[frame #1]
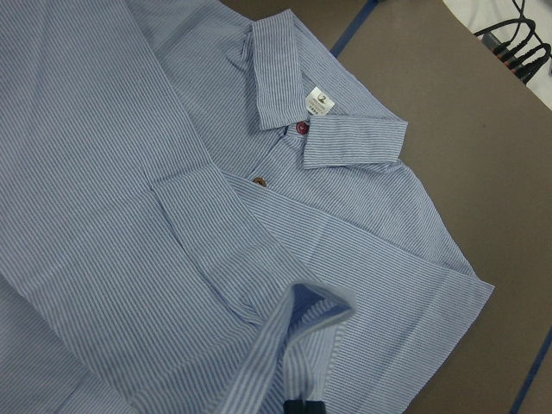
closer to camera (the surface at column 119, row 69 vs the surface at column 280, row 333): The surface at column 280, row 333
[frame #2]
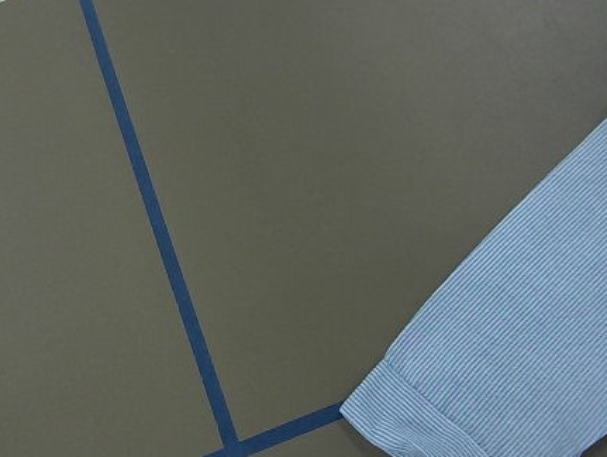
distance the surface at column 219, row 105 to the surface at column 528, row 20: 23.9 cm
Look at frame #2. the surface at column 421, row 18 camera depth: 49.9 cm
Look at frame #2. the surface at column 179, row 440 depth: 41.2 cm
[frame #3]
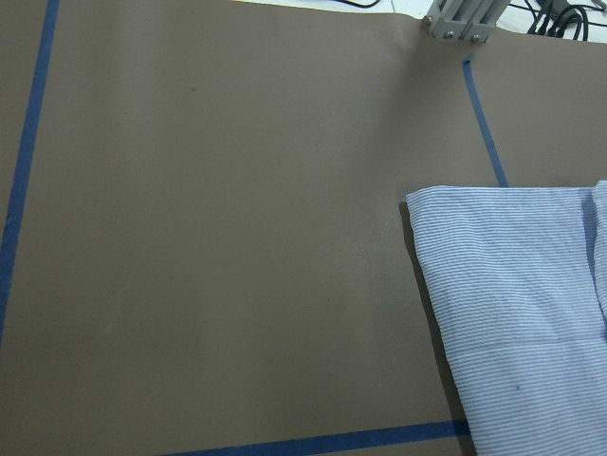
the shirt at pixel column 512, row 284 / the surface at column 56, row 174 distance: 34.8 cm
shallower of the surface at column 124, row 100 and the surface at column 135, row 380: The surface at column 135, row 380
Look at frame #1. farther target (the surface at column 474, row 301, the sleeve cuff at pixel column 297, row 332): The surface at column 474, row 301
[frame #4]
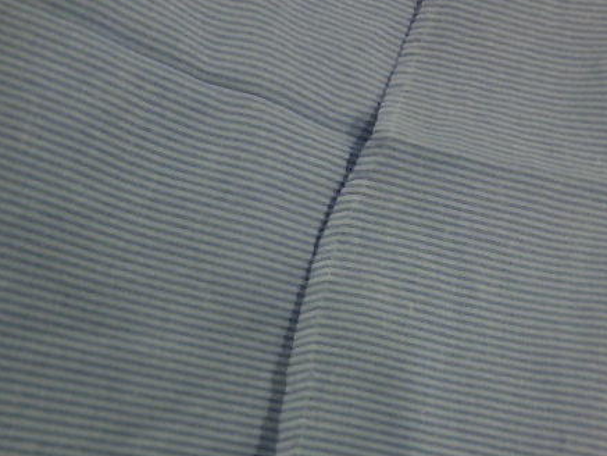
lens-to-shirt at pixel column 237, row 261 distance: 17.8 cm
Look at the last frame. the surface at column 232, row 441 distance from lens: 16.8 cm
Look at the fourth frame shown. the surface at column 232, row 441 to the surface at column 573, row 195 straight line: 13.1 cm
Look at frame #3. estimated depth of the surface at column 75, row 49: 35.9 cm
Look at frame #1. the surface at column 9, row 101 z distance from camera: 31.7 cm
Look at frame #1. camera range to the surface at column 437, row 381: 41.9 cm
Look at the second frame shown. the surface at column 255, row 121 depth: 48.0 cm
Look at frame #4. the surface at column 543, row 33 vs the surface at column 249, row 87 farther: The surface at column 543, row 33
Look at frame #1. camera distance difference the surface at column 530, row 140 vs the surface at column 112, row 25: 12.7 cm
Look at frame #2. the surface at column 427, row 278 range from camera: 43.7 cm
